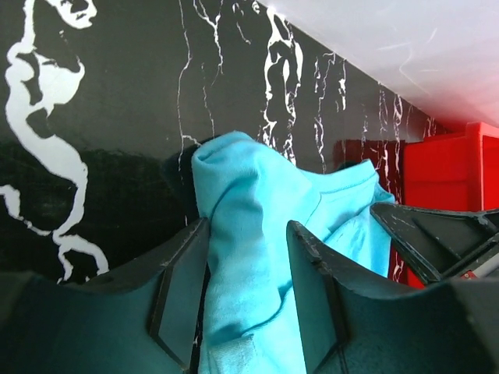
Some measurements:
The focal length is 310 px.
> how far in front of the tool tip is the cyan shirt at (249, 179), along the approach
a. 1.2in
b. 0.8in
b
